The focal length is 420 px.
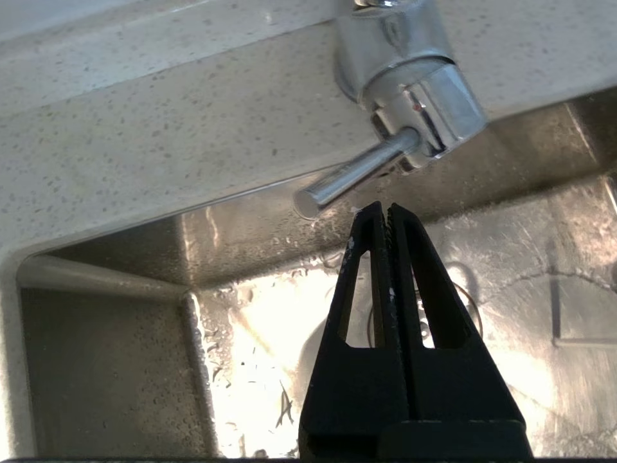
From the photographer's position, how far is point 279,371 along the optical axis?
44.6 cm

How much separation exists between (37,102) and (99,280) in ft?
0.427

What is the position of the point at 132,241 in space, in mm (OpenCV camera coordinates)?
(-117, 7, 295)

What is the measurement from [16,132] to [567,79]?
0.351 m

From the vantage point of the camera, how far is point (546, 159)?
0.338m

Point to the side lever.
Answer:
[357, 173]

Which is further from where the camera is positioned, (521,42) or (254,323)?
(254,323)

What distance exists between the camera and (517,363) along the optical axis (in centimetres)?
40.3

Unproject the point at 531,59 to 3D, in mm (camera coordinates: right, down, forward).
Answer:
(134, -104, 240)

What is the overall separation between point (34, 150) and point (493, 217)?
1.321 ft

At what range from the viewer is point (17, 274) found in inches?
10.98

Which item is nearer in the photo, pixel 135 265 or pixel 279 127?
pixel 279 127

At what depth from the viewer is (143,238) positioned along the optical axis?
0.294 m

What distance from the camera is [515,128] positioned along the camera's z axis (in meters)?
0.262

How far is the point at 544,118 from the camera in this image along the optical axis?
25.6 centimetres

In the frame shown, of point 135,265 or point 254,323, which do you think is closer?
point 135,265

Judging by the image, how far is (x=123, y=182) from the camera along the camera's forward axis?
0.273m

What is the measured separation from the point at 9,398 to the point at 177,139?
181mm
